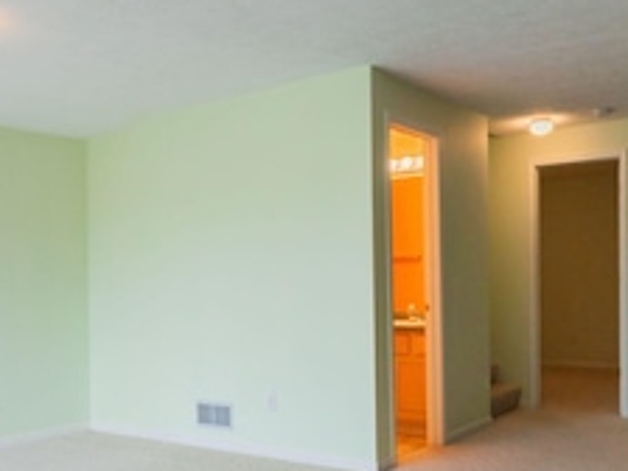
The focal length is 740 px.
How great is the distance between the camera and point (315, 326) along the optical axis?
4573 mm

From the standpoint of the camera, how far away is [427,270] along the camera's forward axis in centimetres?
504

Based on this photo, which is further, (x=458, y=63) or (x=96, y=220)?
(x=96, y=220)

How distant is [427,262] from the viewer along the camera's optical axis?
5041 millimetres

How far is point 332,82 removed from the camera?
179 inches

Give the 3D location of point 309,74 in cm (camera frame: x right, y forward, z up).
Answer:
(-2, 454, 92)

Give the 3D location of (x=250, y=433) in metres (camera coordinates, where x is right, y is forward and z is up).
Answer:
(-0.42, 4.86, -1.34)

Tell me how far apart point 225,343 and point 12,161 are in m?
2.14

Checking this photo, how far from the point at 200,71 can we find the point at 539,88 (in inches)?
84.8

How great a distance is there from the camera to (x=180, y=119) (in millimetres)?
5386

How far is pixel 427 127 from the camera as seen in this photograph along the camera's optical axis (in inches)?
195

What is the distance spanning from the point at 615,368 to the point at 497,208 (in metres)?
3.53

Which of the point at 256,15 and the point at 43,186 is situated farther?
the point at 43,186

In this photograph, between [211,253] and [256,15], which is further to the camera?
[211,253]

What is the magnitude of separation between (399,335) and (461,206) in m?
1.11

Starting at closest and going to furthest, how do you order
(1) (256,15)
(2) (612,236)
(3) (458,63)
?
(1) (256,15), (3) (458,63), (2) (612,236)

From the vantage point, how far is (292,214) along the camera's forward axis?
472 cm

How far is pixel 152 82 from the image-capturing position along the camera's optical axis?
4595 millimetres

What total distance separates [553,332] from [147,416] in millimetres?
6025

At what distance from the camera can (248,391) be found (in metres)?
4.89

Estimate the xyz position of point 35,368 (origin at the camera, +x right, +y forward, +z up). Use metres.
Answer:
(-2.13, 5.59, -1.03)

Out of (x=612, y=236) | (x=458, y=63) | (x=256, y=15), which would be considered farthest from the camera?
(x=612, y=236)

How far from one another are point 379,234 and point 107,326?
8.50 feet
